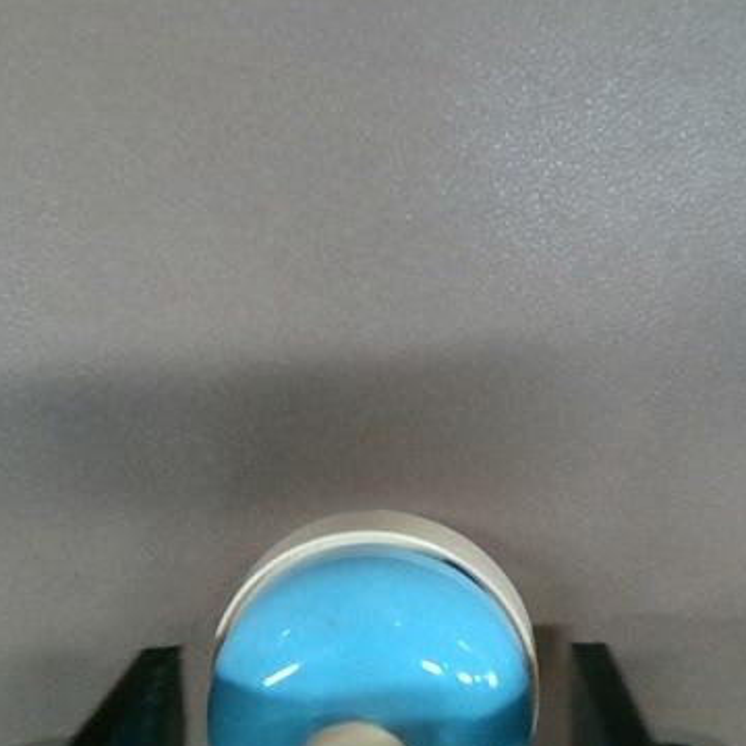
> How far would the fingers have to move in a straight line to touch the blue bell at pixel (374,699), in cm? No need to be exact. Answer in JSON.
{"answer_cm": 4}
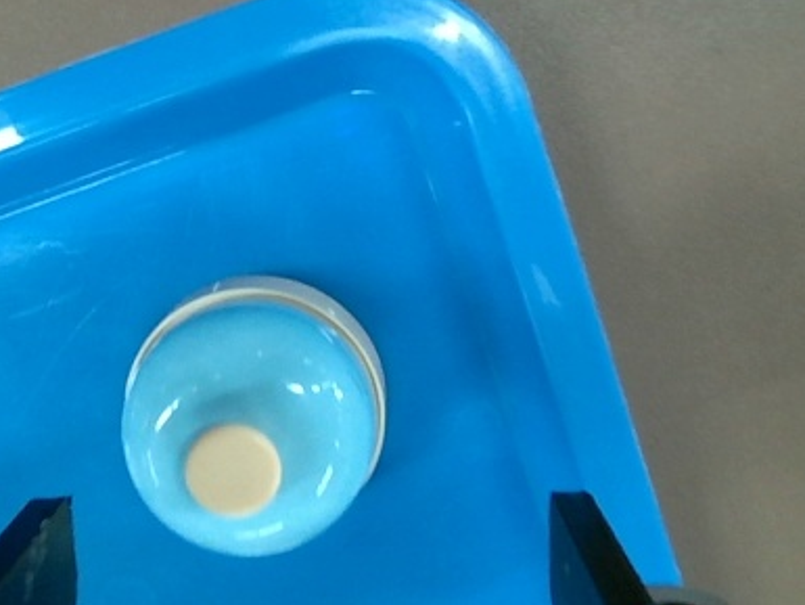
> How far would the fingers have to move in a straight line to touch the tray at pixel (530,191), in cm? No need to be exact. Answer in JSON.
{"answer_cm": 8}
